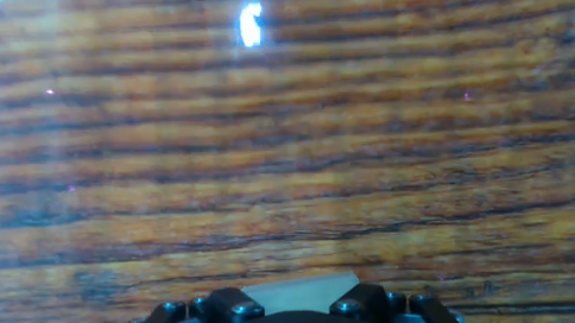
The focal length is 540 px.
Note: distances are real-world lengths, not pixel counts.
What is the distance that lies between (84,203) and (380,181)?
0.656 ft

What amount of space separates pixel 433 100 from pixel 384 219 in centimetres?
8.8

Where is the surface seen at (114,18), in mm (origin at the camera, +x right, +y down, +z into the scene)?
(-120, -100, 376)

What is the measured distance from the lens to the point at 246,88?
0.370m

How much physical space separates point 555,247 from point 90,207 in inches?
12.26

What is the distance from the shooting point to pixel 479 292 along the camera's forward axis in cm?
35.4

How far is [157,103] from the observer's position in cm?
37.1

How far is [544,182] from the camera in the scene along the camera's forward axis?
357mm

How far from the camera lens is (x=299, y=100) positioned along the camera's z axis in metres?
0.368

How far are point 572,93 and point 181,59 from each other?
27.0cm

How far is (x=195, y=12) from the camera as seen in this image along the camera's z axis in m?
0.375

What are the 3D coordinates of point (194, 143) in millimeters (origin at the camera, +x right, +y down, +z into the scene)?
(-64, -13, 368)

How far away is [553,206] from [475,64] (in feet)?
0.355

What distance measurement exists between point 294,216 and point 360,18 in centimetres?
14.5

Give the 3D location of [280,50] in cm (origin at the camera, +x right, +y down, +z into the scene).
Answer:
(-0.5, -7.7, 37.1)

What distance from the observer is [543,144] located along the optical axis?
35.9cm

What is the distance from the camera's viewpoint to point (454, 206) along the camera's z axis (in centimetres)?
35.9

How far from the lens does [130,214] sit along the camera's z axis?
367mm
